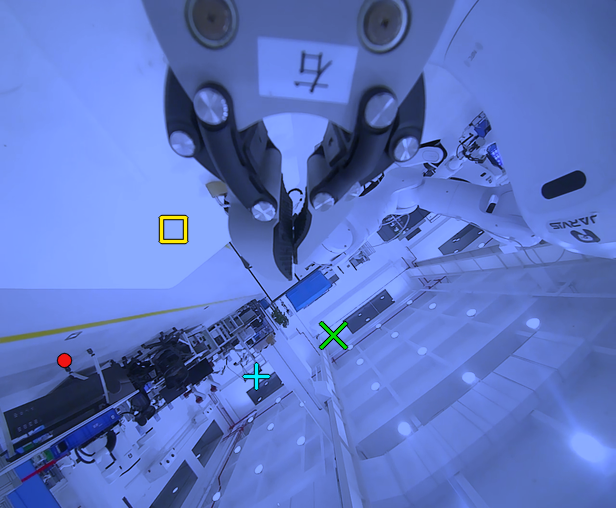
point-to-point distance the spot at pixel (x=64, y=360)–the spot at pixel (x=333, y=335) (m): 5.9
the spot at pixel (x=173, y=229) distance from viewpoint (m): 0.5
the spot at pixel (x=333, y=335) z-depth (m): 7.0
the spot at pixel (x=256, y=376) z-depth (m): 7.1
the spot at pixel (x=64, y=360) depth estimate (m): 2.3
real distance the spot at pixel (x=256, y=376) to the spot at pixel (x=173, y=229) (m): 7.5
